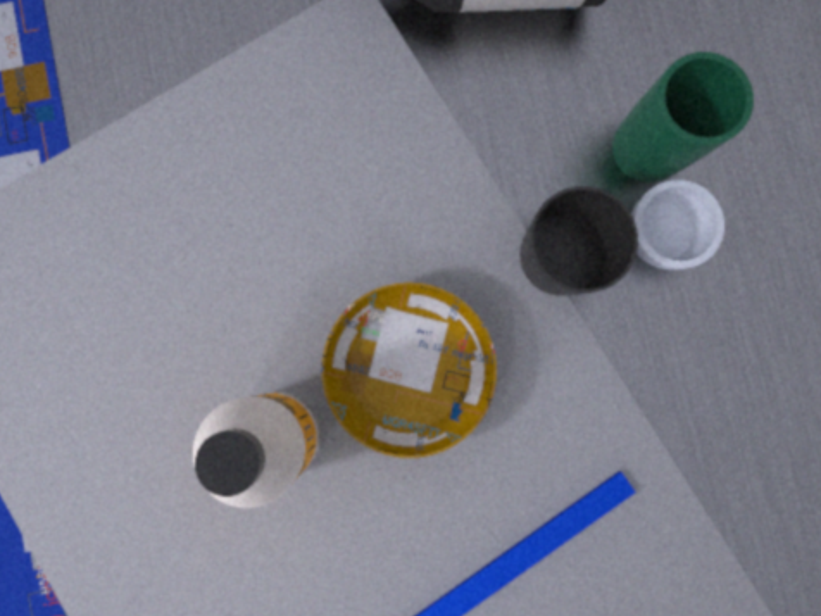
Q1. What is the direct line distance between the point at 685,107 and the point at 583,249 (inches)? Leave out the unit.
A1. 4

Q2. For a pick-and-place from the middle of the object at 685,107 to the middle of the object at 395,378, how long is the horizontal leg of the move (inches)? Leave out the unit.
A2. 9

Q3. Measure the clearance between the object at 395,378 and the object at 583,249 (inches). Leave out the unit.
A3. 2

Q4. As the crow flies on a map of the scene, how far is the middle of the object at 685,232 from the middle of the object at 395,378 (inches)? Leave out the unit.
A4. 8

